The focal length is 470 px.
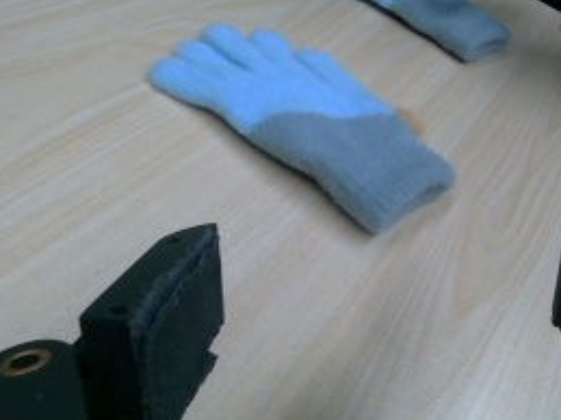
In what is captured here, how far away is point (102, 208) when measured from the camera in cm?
16.6

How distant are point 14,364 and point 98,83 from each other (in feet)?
0.530

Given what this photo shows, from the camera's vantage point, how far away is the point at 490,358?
0.151 m

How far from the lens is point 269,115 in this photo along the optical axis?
0.637 feet

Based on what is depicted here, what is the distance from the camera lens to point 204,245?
0.295 feet

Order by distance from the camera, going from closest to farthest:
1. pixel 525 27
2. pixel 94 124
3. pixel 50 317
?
pixel 50 317 → pixel 94 124 → pixel 525 27

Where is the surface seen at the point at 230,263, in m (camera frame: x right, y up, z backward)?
(-0.016, -0.018, -0.160)

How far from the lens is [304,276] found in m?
0.161

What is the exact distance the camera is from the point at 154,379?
0.068 m

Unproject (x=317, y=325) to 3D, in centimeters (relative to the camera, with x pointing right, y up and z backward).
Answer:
(1.2, -3.7, -14.9)

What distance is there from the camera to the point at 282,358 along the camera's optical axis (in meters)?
0.141

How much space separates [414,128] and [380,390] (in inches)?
5.29

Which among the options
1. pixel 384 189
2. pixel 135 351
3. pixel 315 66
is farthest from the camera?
pixel 315 66

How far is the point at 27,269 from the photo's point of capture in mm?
147

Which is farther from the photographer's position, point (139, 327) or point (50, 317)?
point (50, 317)

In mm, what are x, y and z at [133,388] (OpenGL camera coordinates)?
(-20, -24, -66)

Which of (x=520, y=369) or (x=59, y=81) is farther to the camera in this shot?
(x=59, y=81)

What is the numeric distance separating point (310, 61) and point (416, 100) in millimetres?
61

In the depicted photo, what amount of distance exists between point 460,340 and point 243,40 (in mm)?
170

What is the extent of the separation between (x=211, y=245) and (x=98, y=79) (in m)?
0.144

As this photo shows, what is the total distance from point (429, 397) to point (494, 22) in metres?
0.260

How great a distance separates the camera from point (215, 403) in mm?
129
